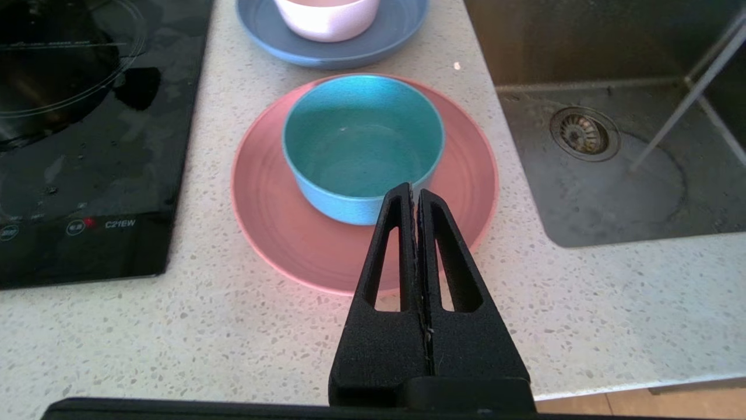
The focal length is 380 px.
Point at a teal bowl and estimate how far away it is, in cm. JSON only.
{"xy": [363, 133], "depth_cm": 31.8}
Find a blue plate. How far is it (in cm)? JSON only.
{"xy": [358, 51], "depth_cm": 38.2}
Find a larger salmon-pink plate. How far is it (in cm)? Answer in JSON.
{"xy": [315, 247], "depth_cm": 28.1}
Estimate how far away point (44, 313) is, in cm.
26.4
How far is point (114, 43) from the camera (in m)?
0.388
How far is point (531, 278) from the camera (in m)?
0.282
